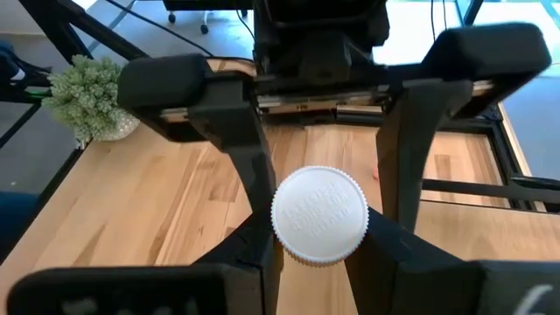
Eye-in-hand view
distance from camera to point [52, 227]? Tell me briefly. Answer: That's 43.4 cm.
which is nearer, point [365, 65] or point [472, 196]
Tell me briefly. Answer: Point [365, 65] is closer to the camera.
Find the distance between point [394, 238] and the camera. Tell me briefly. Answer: It's about 6.9 cm away.
